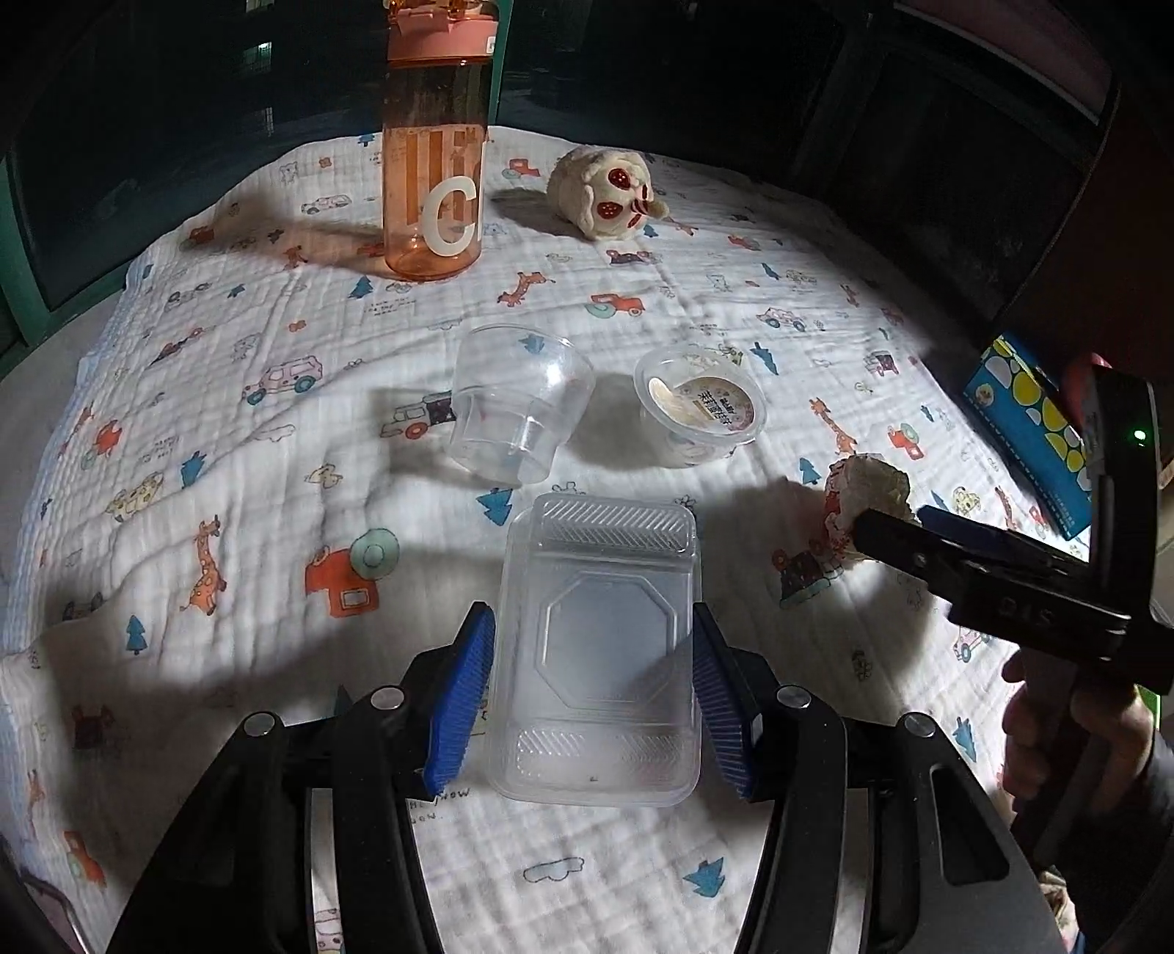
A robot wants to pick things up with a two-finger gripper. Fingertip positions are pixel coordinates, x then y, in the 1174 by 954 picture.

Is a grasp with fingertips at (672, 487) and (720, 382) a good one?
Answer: Yes

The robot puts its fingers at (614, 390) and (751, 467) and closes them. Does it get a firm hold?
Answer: Yes

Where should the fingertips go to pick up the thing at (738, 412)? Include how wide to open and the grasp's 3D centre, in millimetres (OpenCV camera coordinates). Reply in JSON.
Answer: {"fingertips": [[610, 384], [761, 462]], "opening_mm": 90, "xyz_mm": [53, -40, 230]}

